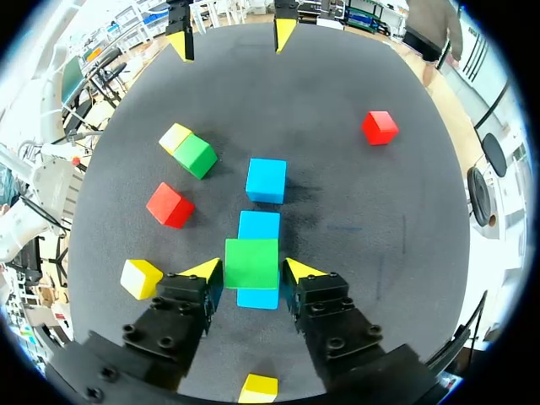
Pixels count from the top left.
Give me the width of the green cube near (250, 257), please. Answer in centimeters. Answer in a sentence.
For the green cube near (250, 257), the width is 2.8 cm.
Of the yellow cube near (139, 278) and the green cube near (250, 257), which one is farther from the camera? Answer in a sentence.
Comparing how far the green cube near (250, 257) and the yellow cube near (139, 278) are from the camera, the farther is the yellow cube.
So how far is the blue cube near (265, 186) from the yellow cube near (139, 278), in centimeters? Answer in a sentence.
The Euclidean distance from the blue cube near (265, 186) to the yellow cube near (139, 278) measures 14.2 cm.
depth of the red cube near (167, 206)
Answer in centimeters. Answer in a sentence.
Measured from the camera, the red cube near (167, 206) is 14.2 cm away.
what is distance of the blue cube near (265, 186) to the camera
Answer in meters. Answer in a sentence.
Measured from the camera, the blue cube near (265, 186) is 0.140 m away.
